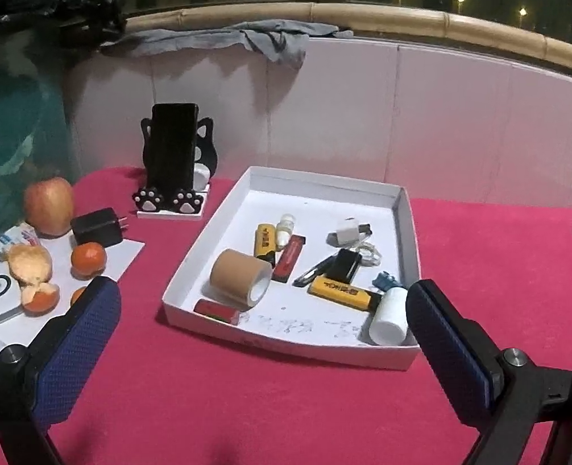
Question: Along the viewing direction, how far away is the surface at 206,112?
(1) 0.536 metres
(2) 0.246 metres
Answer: (1) 0.536 metres

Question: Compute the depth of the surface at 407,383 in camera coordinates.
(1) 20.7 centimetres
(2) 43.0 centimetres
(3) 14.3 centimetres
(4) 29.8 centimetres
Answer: (4) 29.8 centimetres

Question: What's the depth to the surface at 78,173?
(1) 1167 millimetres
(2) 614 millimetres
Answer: (2) 614 millimetres

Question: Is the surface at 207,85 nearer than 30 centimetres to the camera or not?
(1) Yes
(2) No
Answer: (2) No

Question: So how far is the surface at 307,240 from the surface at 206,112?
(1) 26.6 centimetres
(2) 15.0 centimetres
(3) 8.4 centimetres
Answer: (1) 26.6 centimetres

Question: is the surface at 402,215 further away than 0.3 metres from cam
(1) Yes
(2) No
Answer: (1) Yes

